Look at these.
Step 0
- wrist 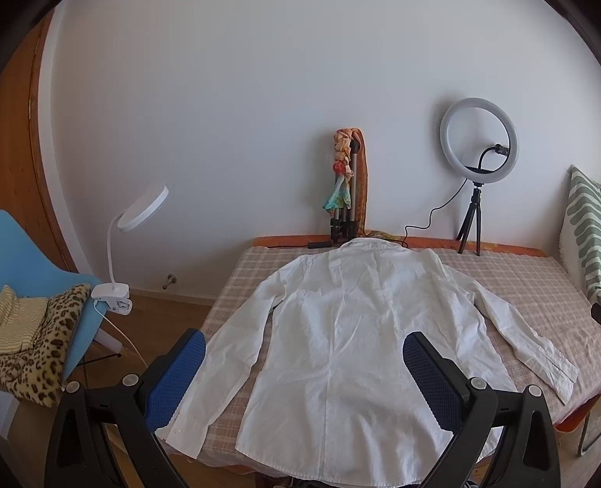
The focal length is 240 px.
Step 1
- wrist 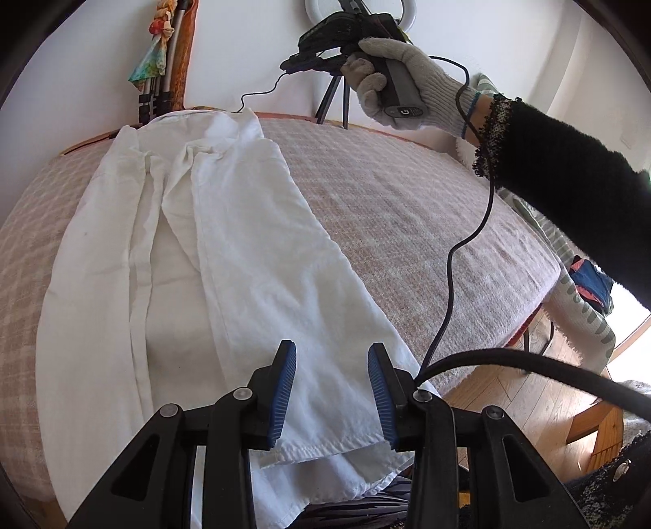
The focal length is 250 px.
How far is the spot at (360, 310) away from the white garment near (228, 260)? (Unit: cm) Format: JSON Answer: {"value_cm": 9.9}
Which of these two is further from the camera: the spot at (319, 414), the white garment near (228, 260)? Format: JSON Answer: {"value": "white garment near (228, 260)"}
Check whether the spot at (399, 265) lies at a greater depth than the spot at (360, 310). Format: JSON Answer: {"value": true}
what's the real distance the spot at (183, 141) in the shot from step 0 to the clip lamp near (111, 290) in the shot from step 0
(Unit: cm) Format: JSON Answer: {"value_cm": 48.9}
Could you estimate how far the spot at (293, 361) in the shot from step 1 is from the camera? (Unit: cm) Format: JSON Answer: {"value_cm": 11.7}
